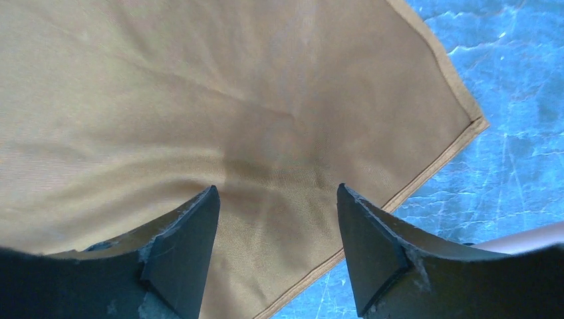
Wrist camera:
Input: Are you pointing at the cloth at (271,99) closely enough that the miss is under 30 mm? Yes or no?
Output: yes
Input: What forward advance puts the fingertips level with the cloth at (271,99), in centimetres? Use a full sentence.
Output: The fingertips would draw level with the cloth at (271,99) after a forward move of 5.1 cm.
